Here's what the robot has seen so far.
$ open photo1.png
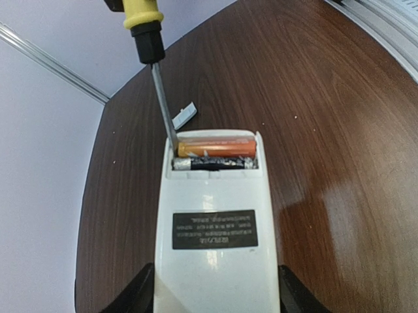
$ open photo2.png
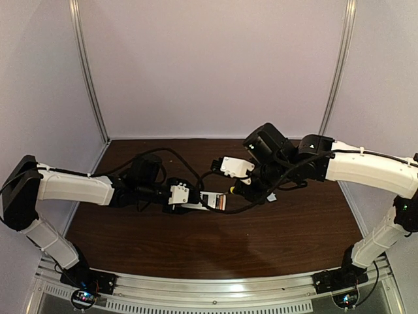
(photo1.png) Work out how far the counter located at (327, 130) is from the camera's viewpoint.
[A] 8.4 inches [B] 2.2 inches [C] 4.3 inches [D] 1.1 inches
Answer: [A] 8.4 inches
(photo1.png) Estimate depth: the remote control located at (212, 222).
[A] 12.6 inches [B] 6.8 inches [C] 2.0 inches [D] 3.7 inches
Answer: [D] 3.7 inches
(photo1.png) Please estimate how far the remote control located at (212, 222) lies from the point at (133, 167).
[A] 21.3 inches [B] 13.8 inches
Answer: [B] 13.8 inches
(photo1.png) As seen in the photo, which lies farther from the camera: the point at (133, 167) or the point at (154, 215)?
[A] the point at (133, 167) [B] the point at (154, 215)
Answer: [A] the point at (133, 167)
